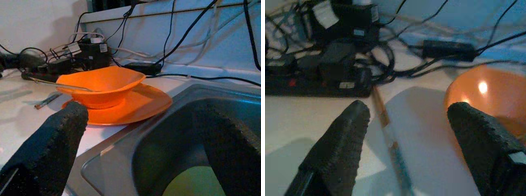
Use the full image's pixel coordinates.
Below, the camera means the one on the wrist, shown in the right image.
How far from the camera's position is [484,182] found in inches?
2.69

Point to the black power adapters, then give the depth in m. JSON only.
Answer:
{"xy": [344, 19], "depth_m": 0.365}

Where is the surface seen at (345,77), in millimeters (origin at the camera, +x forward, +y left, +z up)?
(255, 82, 31)

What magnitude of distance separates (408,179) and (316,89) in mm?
194

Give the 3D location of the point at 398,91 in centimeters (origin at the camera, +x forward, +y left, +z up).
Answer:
(30.2, -0.1, 1.1)

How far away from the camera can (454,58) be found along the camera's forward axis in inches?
15.70

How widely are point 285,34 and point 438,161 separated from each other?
414 mm

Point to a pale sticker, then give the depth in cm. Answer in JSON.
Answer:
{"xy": [346, 85], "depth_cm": 26.3}

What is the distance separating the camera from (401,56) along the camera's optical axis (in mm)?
406

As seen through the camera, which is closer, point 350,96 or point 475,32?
point 350,96

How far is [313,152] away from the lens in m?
0.063

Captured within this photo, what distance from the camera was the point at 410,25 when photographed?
1.438 ft

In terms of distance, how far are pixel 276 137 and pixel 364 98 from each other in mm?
133

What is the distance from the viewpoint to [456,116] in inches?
3.80

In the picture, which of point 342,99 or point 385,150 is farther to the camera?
point 342,99

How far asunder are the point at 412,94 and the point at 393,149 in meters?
0.119

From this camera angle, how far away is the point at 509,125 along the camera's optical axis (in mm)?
243

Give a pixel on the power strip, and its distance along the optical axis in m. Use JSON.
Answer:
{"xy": [314, 84], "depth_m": 0.264}

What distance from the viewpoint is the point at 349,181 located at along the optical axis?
68mm

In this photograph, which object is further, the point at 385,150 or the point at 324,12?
the point at 324,12
